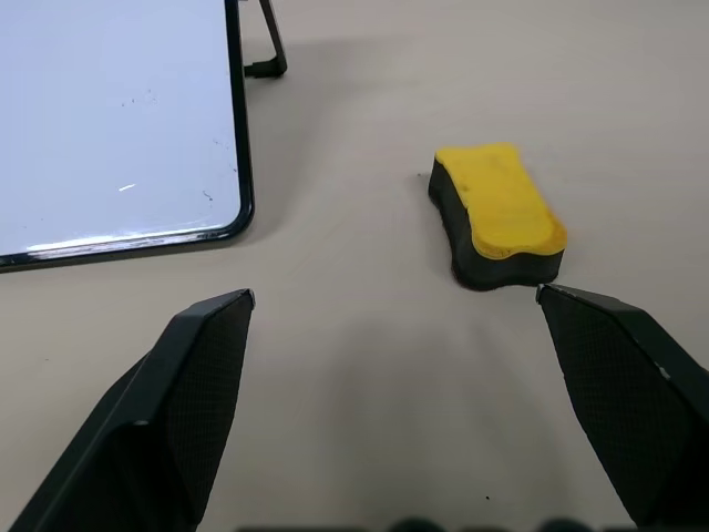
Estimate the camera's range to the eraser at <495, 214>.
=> 157 mm.
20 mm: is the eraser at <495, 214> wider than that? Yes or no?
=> Yes.
